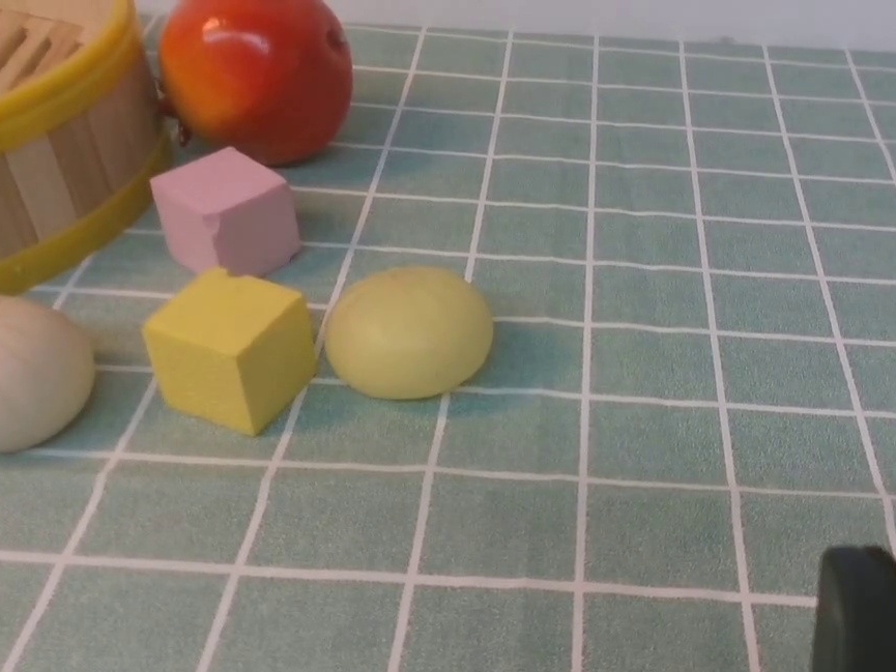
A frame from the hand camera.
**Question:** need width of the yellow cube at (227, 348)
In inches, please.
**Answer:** 2.2 in

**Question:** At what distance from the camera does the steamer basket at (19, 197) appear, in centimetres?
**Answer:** 33.7 cm

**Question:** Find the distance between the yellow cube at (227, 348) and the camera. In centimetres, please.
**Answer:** 28.4 cm

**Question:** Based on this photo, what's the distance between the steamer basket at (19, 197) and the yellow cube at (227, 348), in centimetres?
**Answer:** 12.2 cm

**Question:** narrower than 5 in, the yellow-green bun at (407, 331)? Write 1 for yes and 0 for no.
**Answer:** 1

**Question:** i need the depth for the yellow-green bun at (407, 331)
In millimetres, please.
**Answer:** 302 mm

